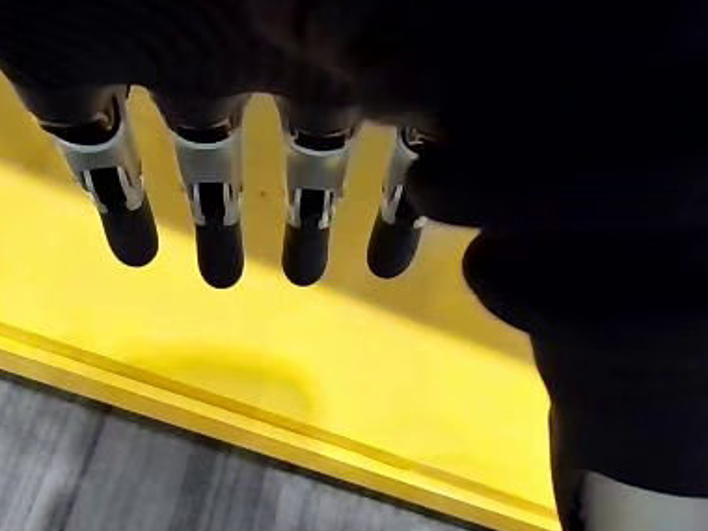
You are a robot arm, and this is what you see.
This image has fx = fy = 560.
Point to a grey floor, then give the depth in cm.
(6, 503), 49.2 centimetres
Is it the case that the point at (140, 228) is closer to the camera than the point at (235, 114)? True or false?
false
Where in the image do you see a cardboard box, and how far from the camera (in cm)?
I'd need a view that shows the cardboard box, and this one doesn't.
